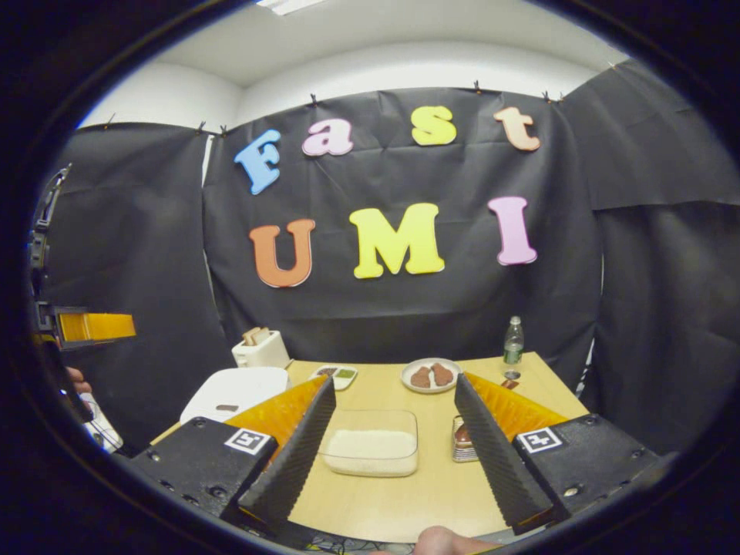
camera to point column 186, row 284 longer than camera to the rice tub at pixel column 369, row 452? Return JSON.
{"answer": true}
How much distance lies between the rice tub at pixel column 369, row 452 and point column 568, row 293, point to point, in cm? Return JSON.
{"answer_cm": 101.6}
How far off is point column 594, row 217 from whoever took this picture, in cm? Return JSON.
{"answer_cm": 75.8}
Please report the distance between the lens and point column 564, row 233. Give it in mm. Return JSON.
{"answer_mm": 814}
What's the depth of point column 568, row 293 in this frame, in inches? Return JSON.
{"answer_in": 32.2}
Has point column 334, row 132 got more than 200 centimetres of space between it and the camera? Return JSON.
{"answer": false}
